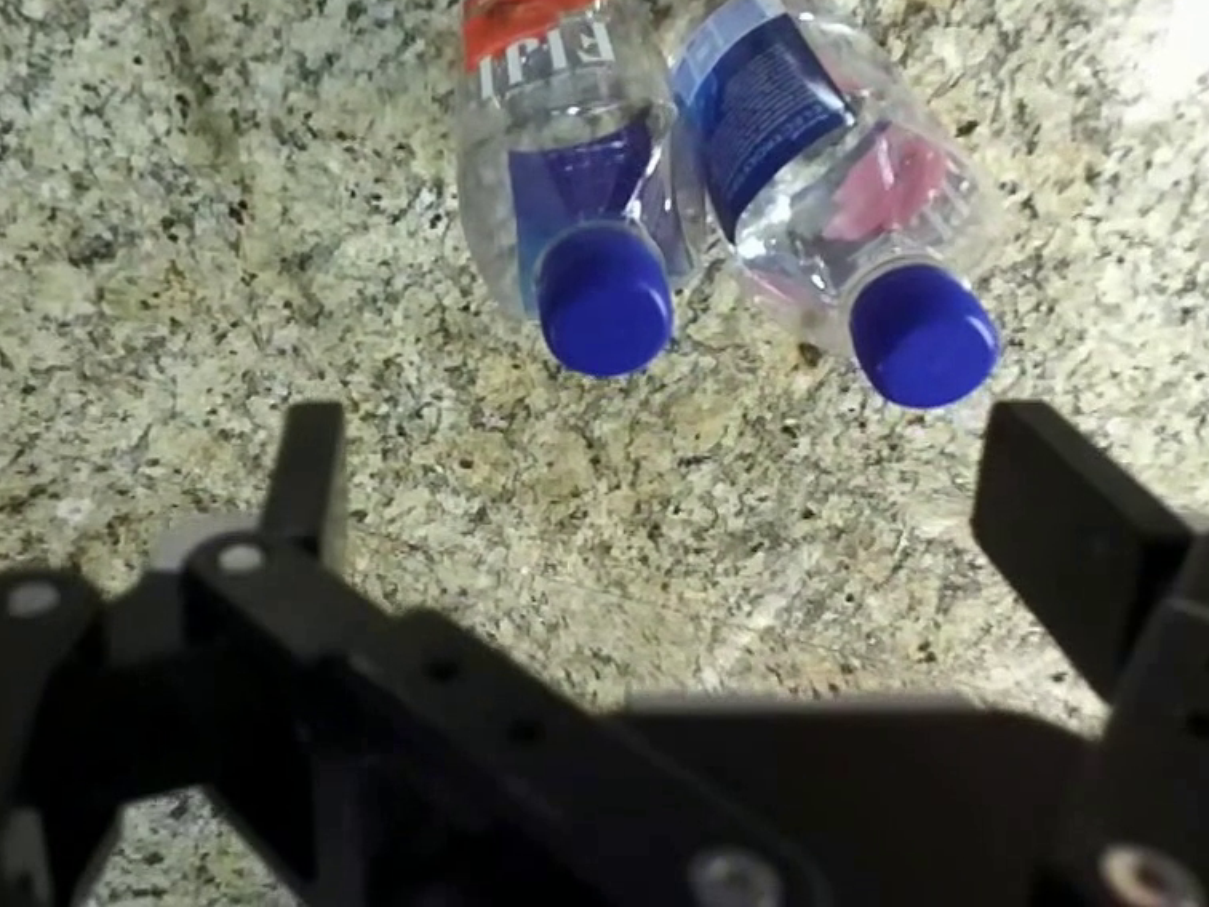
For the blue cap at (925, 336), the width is 0.029 meters.
